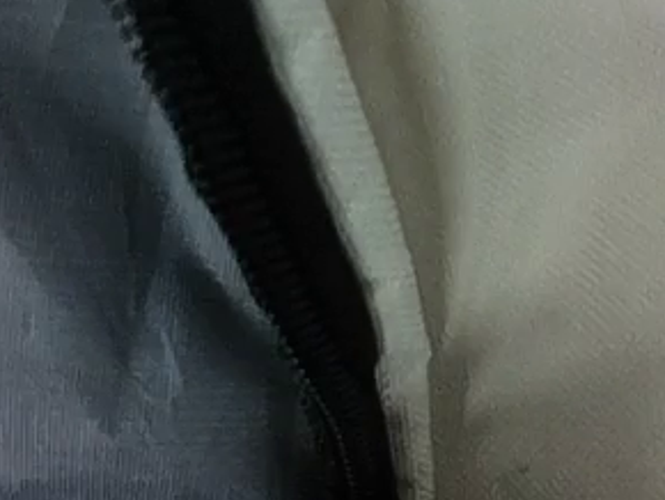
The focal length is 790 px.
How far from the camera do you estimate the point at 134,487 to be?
98 mm

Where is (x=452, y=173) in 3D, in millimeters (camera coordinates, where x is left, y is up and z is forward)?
(-16, 10, 102)

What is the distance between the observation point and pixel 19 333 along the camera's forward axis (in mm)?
99

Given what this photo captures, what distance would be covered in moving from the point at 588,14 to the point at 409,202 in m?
0.036

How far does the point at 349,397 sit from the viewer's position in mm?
100

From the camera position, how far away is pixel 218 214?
0.101 m

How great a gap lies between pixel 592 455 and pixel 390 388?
0.028m

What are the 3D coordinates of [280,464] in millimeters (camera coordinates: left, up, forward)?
(7, -28, 99)

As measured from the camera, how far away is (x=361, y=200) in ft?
0.340

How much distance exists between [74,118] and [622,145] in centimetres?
7.4

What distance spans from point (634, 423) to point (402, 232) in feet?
0.129

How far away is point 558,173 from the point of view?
0.100 metres

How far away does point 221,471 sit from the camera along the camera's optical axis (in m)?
0.099

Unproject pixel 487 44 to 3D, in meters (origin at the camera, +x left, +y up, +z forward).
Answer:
(-0.021, 0.027, 0.102)

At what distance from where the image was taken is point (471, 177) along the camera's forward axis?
0.334 feet

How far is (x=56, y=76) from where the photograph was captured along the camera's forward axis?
0.336ft

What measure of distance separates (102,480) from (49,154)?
44 mm

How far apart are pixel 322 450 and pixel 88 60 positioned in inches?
2.38
